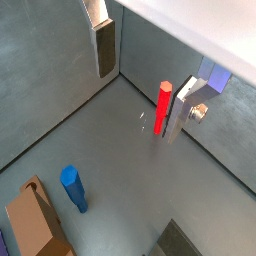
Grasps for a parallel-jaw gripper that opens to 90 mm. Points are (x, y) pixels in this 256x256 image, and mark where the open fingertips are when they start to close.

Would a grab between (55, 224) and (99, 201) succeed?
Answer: No

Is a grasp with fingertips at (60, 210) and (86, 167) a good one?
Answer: Yes

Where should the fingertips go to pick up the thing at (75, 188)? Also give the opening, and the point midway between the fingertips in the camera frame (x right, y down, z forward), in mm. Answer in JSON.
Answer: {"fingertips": [[60, 200], [87, 175]], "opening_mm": 44, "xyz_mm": [-72, 63, 223]}

